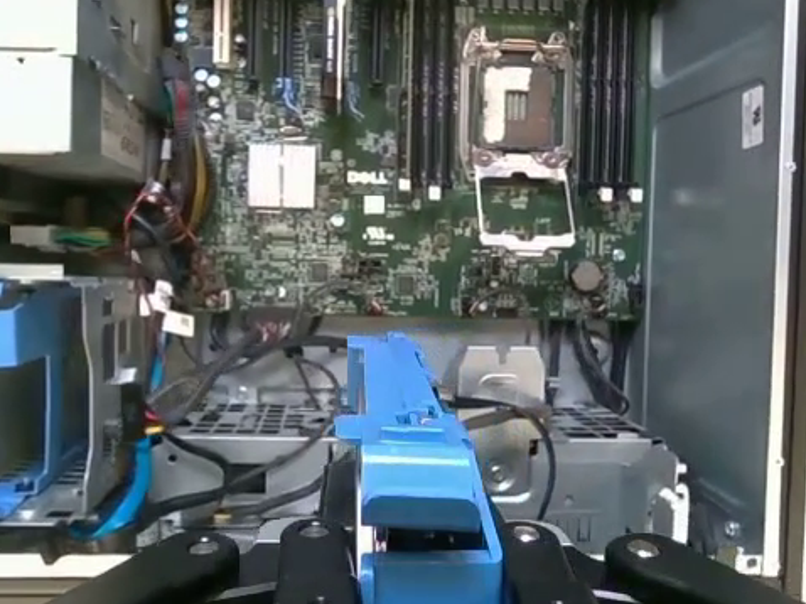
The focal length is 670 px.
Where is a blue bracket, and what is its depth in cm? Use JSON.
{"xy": [432, 601], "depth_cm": 10.1}
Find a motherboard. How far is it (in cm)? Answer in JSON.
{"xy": [417, 61], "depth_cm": 45.0}
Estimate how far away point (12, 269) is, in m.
0.313
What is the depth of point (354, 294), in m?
0.455
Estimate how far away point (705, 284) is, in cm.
38.2
